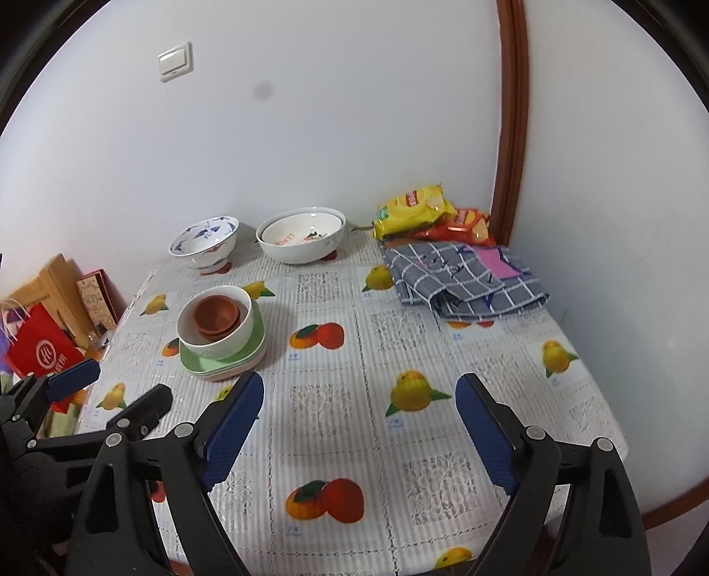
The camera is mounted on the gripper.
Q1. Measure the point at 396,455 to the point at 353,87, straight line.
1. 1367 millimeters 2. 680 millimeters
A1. 2.

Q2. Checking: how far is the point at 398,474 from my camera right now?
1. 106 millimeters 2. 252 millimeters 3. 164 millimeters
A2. 2.

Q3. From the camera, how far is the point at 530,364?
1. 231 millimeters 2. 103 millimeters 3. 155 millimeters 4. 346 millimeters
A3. 4.

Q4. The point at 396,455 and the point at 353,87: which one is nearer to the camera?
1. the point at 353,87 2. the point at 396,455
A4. 2.

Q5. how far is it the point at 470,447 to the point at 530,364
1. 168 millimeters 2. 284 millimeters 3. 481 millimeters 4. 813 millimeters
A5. 1.

